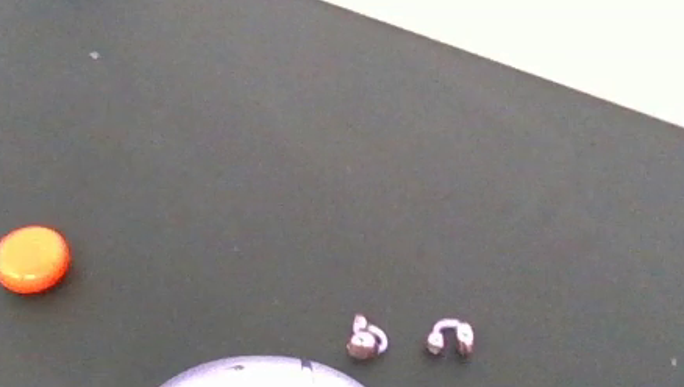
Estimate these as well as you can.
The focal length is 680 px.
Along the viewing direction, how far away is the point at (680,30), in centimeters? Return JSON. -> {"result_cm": 56.8}
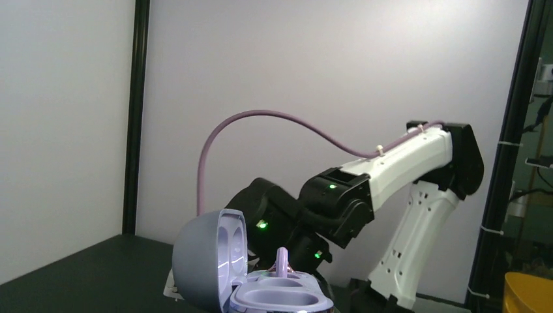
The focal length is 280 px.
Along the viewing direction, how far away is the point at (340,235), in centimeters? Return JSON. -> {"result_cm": 30.1}
